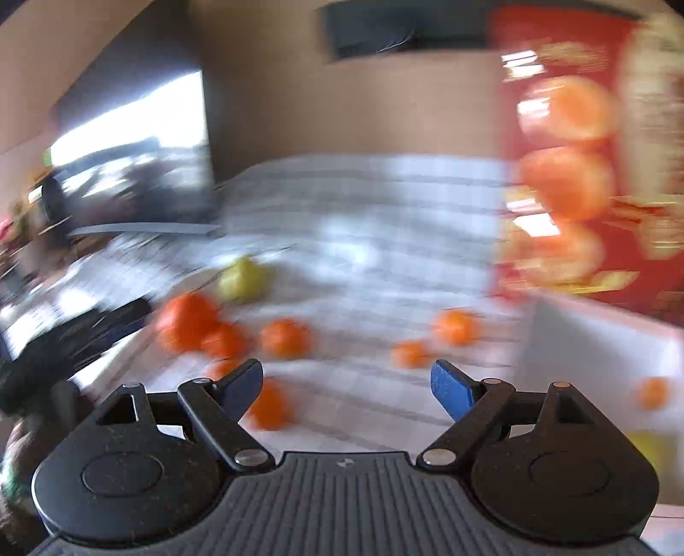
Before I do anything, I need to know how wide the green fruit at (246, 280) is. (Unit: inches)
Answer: 2.7 inches
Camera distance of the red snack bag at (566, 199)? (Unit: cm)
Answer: 23.6 centimeters
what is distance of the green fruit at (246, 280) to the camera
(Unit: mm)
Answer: 414 millimeters
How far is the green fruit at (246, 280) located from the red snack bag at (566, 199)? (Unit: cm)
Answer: 39.0 centimeters
